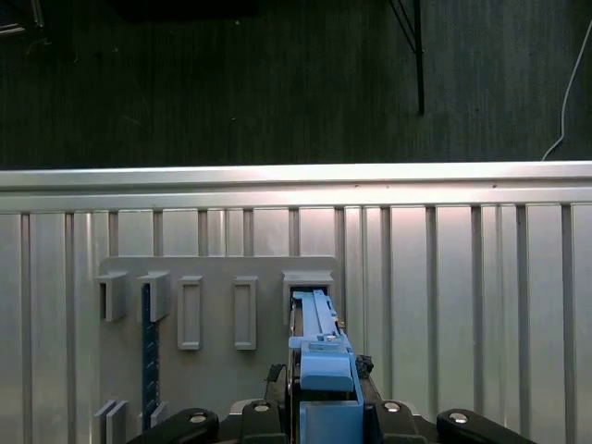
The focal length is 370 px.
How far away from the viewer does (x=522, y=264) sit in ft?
1.045

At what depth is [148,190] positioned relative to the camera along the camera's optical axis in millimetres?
319

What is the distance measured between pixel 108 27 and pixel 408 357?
1302 mm

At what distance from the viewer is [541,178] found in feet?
1.047

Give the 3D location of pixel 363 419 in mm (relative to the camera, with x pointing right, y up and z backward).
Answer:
(22, -63, -120)

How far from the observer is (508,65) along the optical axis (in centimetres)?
115.0

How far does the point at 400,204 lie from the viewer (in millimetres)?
320

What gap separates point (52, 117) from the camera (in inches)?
45.21

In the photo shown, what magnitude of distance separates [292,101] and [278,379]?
3.590 ft

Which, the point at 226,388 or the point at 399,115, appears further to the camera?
the point at 399,115

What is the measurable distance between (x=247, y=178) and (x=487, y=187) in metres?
0.210

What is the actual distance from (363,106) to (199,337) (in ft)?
3.275

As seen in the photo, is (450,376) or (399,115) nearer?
(450,376)

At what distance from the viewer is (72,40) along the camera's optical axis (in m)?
1.143

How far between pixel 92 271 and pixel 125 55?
1.066m

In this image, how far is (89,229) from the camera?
0.319 m

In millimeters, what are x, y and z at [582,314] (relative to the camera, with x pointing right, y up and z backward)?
(251, -77, -317)

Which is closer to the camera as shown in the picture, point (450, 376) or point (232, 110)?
point (450, 376)

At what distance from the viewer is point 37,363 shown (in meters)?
0.318

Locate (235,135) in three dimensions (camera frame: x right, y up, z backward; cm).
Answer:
(-18.4, 28.4, -113.8)

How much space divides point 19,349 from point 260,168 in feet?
0.865
